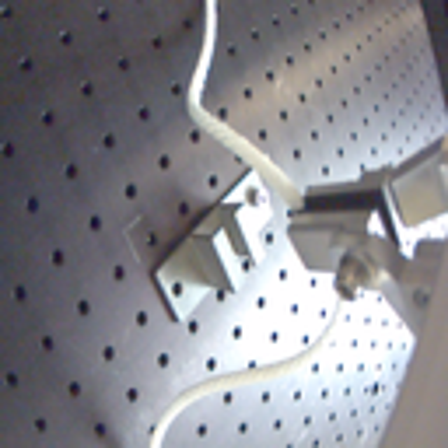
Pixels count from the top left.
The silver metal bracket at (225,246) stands three centimetres high.
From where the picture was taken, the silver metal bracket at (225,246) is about twenty-one centimetres away.
